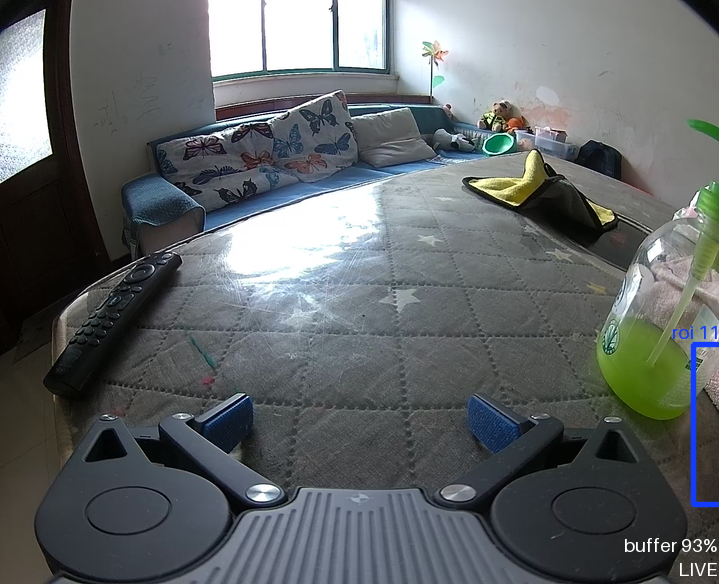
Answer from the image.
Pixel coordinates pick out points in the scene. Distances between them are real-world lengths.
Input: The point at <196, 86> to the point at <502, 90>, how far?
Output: 2.24 m
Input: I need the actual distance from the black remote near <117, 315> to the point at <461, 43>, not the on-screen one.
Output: 3.16 m
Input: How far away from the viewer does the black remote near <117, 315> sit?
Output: 0.19 m
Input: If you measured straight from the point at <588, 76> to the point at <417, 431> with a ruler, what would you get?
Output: 2.73 m
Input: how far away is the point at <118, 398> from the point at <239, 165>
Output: 1.50 m
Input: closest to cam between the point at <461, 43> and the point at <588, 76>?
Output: the point at <588, 76>
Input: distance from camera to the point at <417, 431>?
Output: 0.15 m
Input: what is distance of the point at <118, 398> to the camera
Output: 0.16 m
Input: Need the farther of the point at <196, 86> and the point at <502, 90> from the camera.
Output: the point at <502, 90>
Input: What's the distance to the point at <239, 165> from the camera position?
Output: 1.38 m
